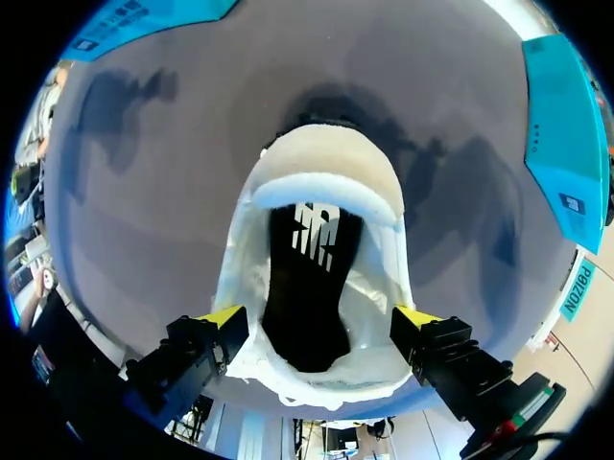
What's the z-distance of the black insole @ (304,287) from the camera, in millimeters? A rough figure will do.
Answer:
145 millimetres
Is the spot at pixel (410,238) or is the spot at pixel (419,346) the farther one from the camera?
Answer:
the spot at pixel (410,238)
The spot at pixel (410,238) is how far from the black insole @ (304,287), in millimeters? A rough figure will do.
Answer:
112 millimetres
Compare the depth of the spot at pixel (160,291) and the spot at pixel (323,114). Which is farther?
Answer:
the spot at pixel (160,291)
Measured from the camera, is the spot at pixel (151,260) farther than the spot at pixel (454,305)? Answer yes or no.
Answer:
no
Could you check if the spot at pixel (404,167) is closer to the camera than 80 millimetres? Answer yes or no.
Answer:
no
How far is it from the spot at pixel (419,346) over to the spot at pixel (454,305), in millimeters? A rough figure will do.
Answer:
212 millimetres
